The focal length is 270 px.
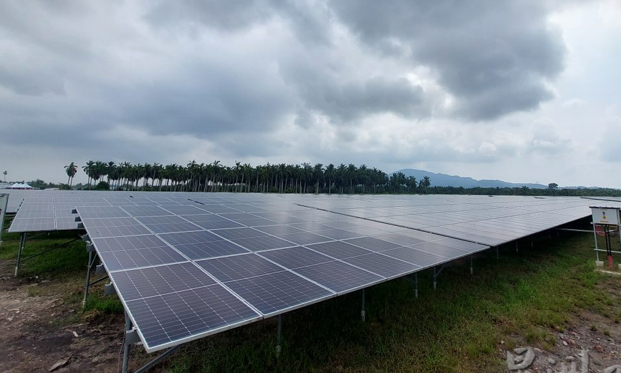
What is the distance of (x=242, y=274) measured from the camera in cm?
644

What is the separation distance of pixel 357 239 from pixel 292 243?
275cm

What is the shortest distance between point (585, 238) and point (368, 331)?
27.4 metres

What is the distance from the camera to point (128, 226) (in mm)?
11467

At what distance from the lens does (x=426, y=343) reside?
7.10m

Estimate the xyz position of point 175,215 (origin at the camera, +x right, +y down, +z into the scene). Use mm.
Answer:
(-7409, 1725, 15161)

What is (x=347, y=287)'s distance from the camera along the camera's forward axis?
19.1 ft

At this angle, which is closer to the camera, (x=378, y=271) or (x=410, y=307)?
(x=378, y=271)

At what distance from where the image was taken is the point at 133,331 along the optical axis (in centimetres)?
428

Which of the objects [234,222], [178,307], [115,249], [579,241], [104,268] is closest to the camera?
[178,307]

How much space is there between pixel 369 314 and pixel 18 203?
32594mm

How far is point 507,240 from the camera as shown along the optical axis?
10.4m

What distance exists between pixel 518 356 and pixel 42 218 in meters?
21.5

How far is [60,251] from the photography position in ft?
55.7

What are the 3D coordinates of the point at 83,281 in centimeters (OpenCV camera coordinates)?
(-1039, 445, 1270)

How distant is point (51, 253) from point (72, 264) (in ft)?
10.8

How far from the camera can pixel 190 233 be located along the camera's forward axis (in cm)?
1075

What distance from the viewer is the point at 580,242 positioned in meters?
21.0

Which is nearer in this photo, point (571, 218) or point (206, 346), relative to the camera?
point (206, 346)

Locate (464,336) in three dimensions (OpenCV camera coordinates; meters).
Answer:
(4.47, 4.37, 7.43)

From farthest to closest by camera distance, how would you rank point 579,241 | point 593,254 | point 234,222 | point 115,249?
point 579,241
point 593,254
point 234,222
point 115,249

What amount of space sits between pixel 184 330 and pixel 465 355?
267 inches
